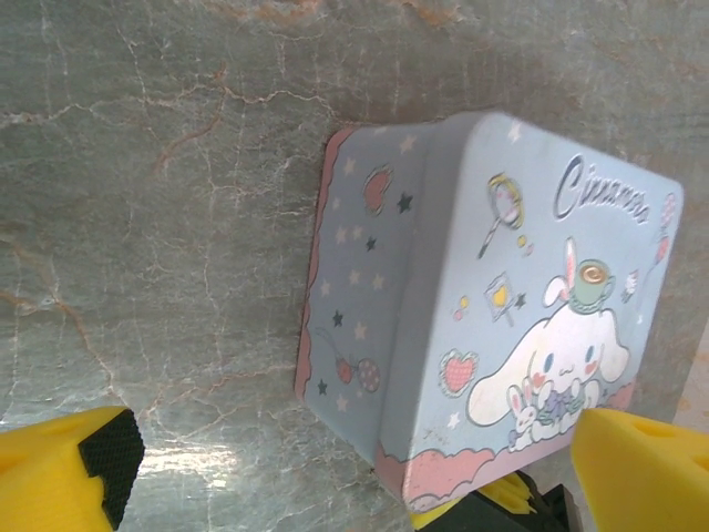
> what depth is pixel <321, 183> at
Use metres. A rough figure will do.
0.18
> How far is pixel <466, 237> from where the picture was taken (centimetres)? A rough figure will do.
13
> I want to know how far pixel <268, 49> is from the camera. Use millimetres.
156
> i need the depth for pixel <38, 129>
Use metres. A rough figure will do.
0.12
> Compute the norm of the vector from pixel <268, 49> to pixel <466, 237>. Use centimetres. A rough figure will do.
10
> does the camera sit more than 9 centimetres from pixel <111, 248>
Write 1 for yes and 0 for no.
1
